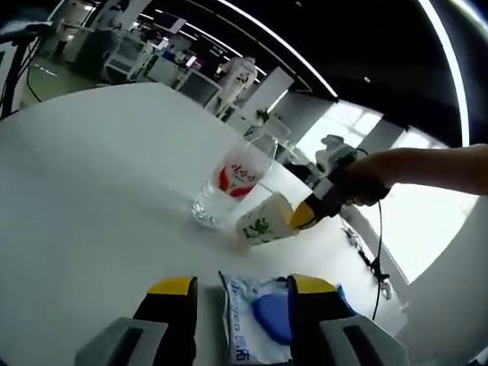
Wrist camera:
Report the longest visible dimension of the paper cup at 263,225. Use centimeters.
9.2 cm.
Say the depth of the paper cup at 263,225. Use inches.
11.0 in.
